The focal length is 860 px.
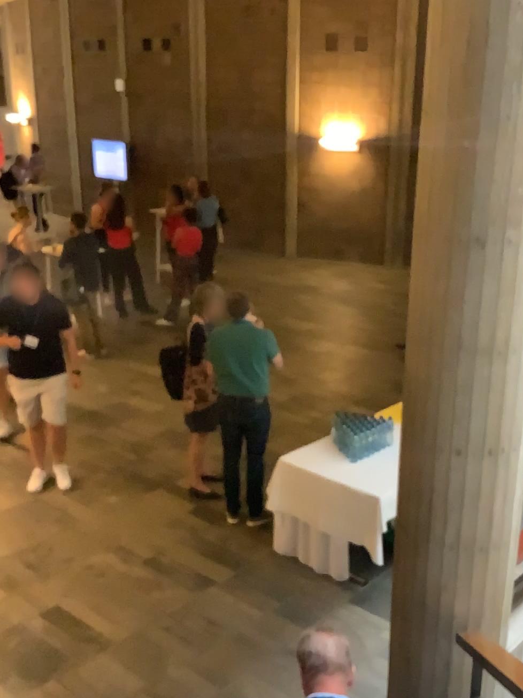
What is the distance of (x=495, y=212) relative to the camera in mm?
3122

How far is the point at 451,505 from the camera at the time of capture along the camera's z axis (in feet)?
11.4

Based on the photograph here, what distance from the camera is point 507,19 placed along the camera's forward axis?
2.93 m

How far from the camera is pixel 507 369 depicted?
130 inches

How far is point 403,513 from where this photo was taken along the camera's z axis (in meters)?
3.60

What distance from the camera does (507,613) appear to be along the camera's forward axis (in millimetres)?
4426

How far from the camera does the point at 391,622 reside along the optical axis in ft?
12.3

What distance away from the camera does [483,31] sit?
294 centimetres

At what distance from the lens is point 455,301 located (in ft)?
10.6

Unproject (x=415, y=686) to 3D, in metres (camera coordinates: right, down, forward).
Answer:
(0.68, 1.48, 3.71)

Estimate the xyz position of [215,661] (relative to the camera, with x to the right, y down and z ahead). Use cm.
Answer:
(-27, 181, 493)

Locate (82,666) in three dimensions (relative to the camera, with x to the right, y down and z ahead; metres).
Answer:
(-1.02, 1.82, 4.90)
